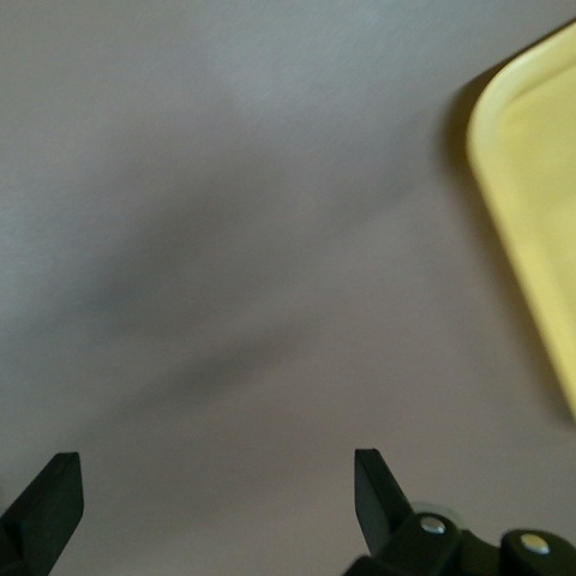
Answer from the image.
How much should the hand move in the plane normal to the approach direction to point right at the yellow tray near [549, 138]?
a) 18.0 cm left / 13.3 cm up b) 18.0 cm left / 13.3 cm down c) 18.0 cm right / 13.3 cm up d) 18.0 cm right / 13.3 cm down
c) 18.0 cm right / 13.3 cm up

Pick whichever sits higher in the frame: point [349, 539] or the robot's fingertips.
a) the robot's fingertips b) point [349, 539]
a) the robot's fingertips

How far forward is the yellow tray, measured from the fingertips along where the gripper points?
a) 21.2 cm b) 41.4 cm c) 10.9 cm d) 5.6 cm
c) 10.9 cm

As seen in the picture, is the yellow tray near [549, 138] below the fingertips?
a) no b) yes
a) no

